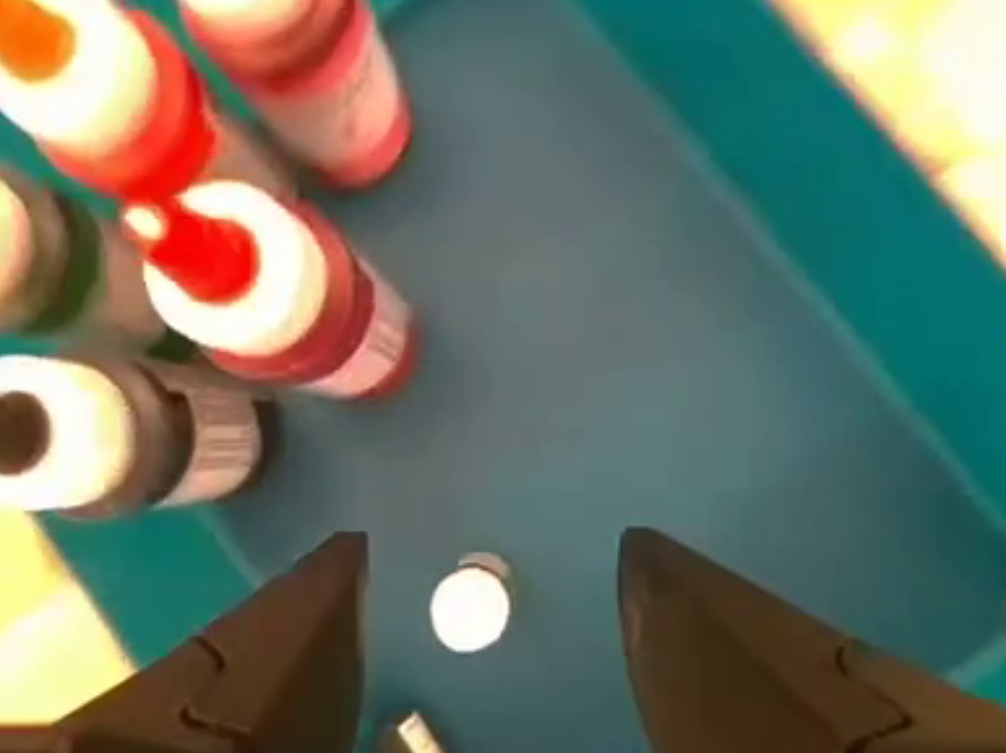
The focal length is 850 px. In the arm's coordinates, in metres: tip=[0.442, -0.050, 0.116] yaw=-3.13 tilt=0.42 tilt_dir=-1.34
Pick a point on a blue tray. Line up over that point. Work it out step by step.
Blue tray: pixel (837, 363)
Spot straight below the gripper: (505, 523)
Offset right in the picture ≈ 0.085 m
Offset up in the picture ≈ 0.041 m
Picture right, in the arm's axes = (cos(yaw), sin(yaw)) = (cos(-3.13), sin(-3.13)) = (-1.000, -0.012)
Picture up, in the arm's axes = (-sin(yaw), cos(yaw)) = (0.012, -1.000)
Move = offset right × picture right + offset up × picture up = 0.085 × (-1.000, -0.012) + 0.041 × (0.012, -1.000) = (-0.085, -0.042) m
New position = tip + move = (0.442, -0.050) + (-0.085, -0.042) = (0.357, -0.092) m
Distance to move = √((-0.085)² + (-0.042)²) = 0.095 m
Lined up already (within 0.02 m)? 0.095 ≥ 0.02, so no
